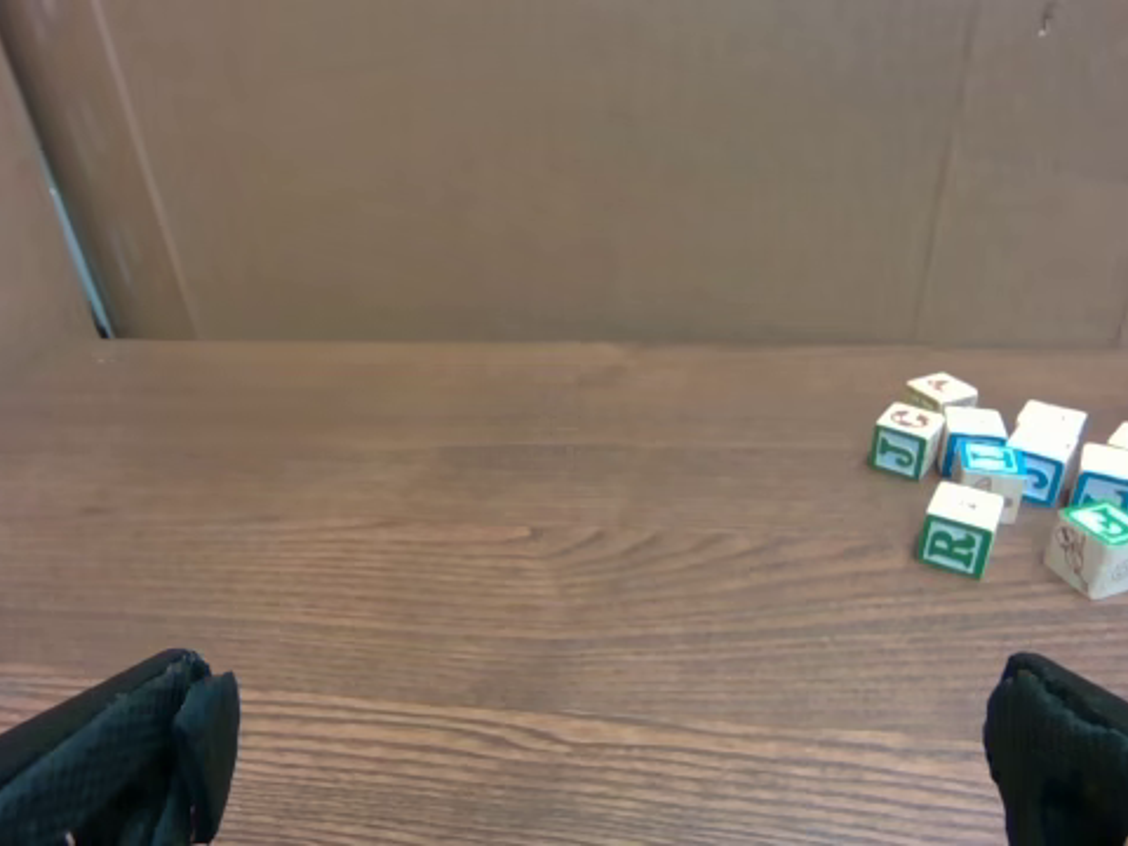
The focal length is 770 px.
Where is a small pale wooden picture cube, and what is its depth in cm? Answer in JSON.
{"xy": [1105, 541], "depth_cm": 33.0}
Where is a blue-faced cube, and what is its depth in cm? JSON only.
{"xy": [990, 468], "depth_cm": 38.3}
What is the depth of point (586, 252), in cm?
59.8
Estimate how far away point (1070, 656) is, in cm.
31.3
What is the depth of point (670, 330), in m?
0.618
